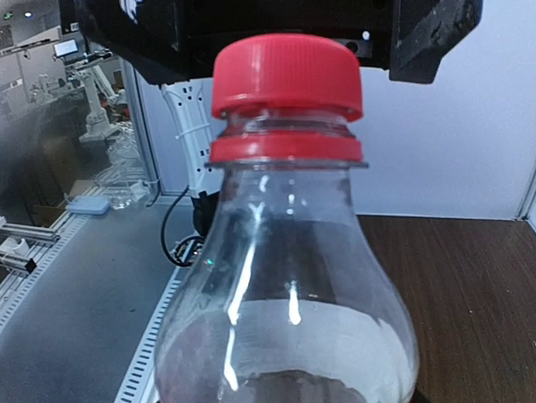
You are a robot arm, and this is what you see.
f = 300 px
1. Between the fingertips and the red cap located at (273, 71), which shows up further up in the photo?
In the photo, the red cap located at (273, 71) appears further up.
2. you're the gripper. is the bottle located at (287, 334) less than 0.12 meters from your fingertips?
yes
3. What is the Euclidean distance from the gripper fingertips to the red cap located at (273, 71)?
I estimate 0.090 meters.
